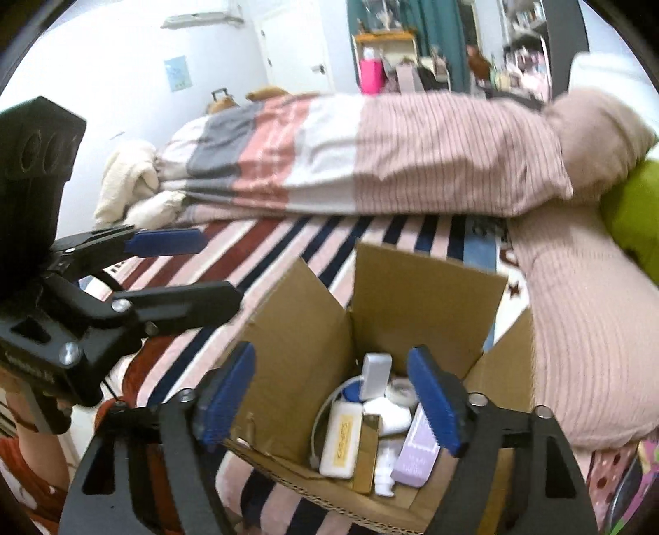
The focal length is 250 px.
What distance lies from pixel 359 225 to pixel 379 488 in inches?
19.10

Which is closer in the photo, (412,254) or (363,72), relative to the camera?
(412,254)

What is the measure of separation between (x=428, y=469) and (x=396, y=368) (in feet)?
0.395

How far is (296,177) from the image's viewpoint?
537 mm

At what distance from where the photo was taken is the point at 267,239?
1.819ft

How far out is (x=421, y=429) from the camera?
8.21 inches

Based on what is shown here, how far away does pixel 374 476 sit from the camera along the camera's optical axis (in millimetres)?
195

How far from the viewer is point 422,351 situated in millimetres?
101

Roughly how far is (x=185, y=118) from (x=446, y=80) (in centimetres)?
260.0

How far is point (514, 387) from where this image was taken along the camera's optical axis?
11.2 cm

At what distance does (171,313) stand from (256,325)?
0.100 m

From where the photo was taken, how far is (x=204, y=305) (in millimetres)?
92

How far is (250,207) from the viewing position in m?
0.610

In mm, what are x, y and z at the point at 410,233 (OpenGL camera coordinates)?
(169, 95, -496)

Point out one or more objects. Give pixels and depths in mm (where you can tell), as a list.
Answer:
- tape roll (402, 391): 255 mm
- pink pillow (585, 329)
- open cardboard box (305, 350): 211 mm
- white rectangular case (375, 375): 253 mm
- lilac box (416, 453): 192 mm
- yellow label (341, 440): 220 mm

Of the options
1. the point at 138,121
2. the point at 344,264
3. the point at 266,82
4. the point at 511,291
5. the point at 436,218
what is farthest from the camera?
the point at 266,82

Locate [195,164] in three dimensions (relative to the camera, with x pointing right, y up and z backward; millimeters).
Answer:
(-393, 343, -623)

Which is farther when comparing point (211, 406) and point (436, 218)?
point (436, 218)
